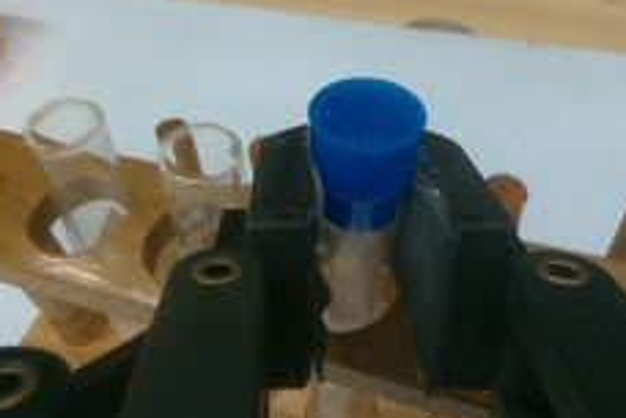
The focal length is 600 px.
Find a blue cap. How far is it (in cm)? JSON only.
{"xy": [366, 114], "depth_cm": 7.4}
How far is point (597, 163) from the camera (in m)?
0.233
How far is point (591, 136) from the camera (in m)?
0.243
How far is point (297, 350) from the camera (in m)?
0.078
